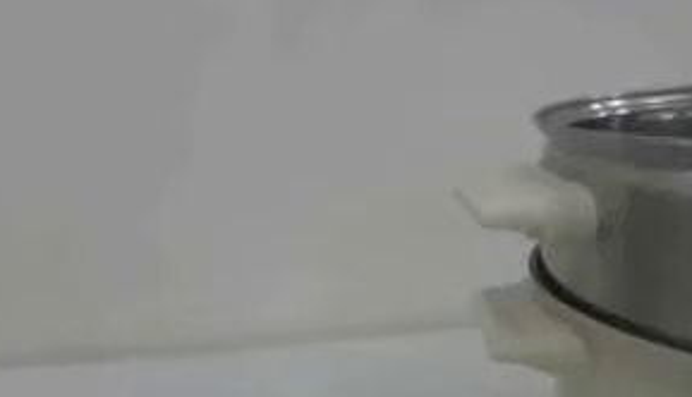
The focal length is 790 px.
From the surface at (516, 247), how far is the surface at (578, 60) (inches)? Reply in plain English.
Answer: Best guess: 6.6 inches.
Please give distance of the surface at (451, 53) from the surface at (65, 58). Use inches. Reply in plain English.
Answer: Roughly 12.5 inches.
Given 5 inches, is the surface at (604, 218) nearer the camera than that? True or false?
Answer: false
